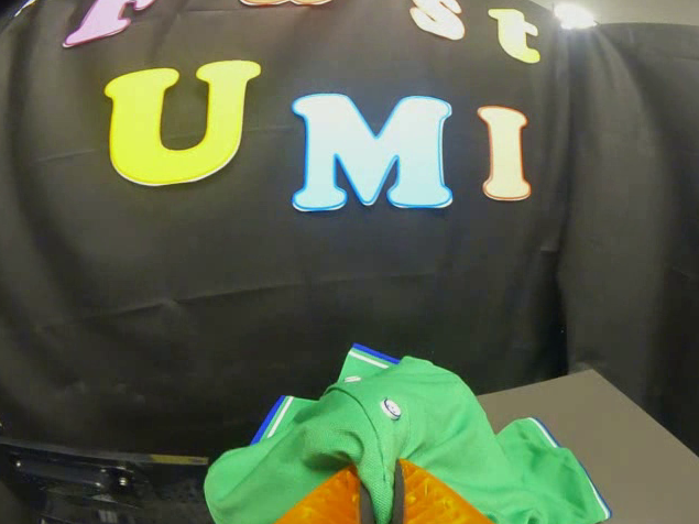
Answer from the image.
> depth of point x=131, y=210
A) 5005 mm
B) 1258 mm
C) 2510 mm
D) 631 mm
D
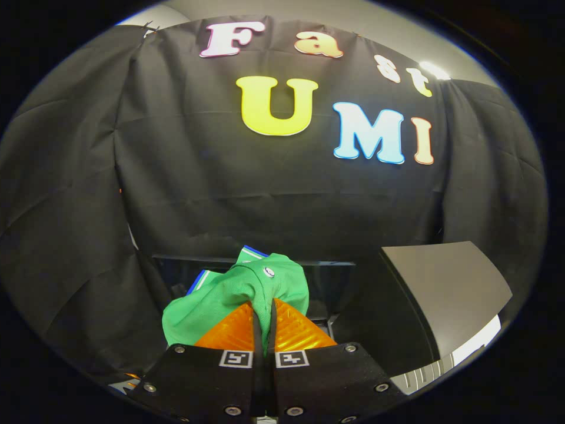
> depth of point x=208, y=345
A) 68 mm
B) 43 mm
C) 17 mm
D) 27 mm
A
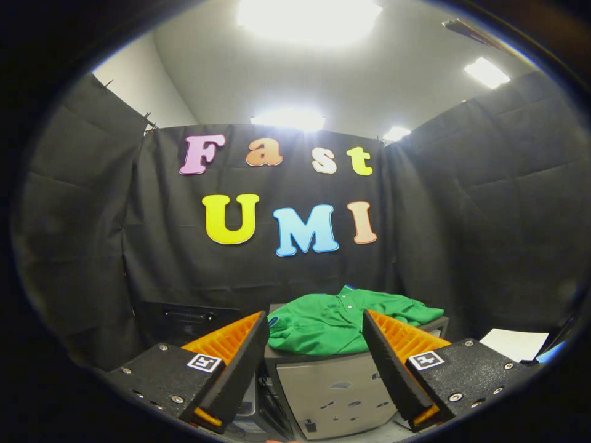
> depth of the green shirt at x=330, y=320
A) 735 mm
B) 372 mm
B
